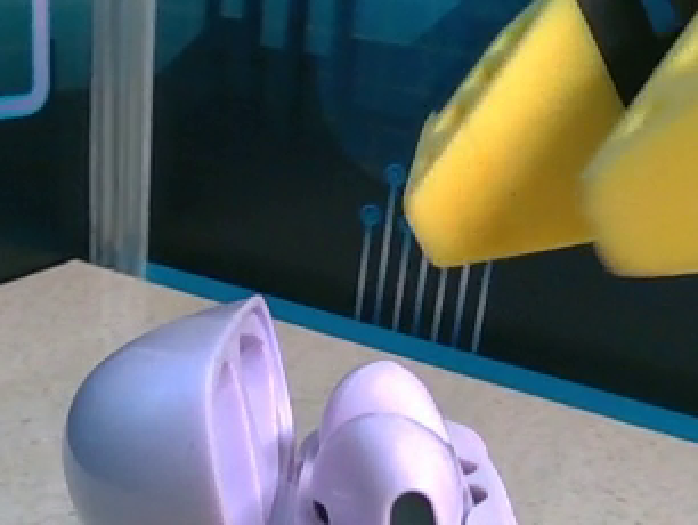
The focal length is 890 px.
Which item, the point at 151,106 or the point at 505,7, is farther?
the point at 151,106

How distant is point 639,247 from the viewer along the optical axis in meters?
0.11

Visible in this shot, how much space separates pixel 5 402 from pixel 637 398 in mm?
461

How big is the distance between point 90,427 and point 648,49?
15.8 cm

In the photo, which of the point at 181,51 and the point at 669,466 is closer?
the point at 669,466

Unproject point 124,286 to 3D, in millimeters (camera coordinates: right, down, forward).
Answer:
(-195, 21, 788)

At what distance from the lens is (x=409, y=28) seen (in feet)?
2.32

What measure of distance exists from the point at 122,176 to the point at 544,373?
425mm

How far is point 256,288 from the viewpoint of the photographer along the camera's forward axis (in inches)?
32.78

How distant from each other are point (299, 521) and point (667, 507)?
0.51 m

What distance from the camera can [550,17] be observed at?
0.596 feet

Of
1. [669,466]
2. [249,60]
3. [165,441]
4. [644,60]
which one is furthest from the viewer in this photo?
[249,60]

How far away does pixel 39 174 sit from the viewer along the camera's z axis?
78.6cm

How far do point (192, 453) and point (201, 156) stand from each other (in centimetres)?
77.5

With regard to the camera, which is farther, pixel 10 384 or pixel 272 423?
pixel 10 384

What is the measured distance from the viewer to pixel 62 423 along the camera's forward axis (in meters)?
0.56

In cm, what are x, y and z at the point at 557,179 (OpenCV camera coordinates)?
(4.3, -1.7, 18.1)

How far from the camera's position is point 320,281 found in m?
0.80

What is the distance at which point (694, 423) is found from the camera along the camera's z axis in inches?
25.98

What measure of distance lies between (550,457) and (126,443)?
21.33 inches

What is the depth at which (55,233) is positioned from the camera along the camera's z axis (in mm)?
817

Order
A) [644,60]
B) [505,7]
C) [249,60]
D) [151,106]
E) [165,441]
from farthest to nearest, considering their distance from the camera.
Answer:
[151,106] > [249,60] > [505,7] > [644,60] > [165,441]

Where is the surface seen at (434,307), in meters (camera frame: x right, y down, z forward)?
(0.073, 0.038, 0.751)
